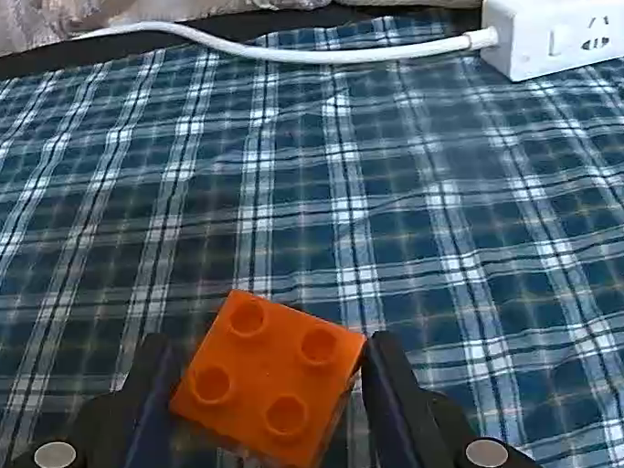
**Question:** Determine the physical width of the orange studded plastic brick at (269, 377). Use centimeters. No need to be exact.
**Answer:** approximately 3 cm

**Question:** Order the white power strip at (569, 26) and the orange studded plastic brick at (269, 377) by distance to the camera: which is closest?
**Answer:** the orange studded plastic brick

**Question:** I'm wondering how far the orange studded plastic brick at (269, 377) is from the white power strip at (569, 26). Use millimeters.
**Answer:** approximately 264 mm

